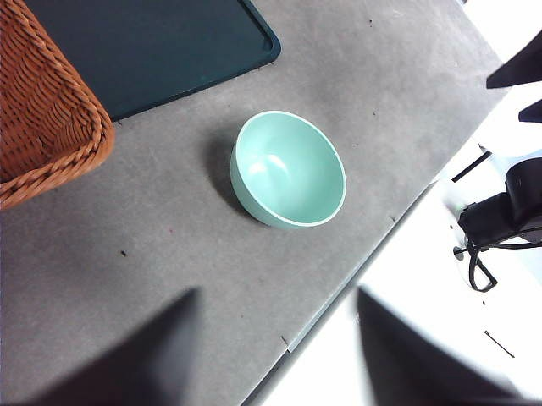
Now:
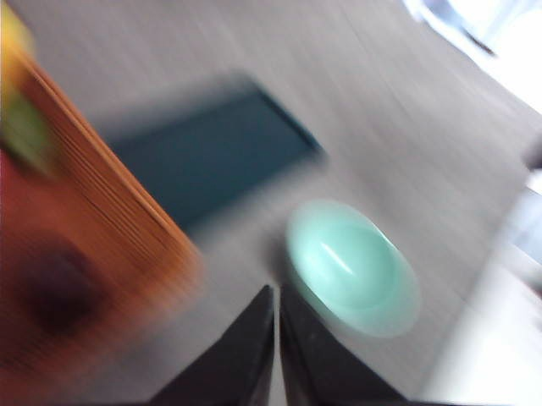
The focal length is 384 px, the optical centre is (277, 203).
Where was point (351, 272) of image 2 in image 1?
[295, 183]
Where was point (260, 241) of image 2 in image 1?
[201, 138]
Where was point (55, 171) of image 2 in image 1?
out of view
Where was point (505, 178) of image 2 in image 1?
[453, 109]
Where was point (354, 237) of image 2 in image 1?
[304, 146]
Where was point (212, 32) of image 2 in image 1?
out of view
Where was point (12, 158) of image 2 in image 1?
out of view
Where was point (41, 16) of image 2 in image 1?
out of view
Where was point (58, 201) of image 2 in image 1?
out of view
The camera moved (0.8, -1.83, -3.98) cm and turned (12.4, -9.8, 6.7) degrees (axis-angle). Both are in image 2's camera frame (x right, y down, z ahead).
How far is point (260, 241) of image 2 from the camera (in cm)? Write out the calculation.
In image 1: (201, 138)
Lens distortion: small
With the camera's turn undone = (201, 138) rotated by (-12.4, 9.8, -6.7) degrees = (266, 227)
Shift in y = 227 − 241 = -14 px
Pixels from centre = 227 − 203 = 24 px
Depth = (focal length × move down − pixels from centre × move ahead) / shift = (384 × (-1.83) − 24 × (-3.98)) / (-14) = (-702.72 − (-95.52)) / (-14) = -607.2 / (-14) = 43.4 cm
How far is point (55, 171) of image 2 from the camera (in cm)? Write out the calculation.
In image 1: out of view, so can't triangulate
Depth by eye ≈ 39.9 cm
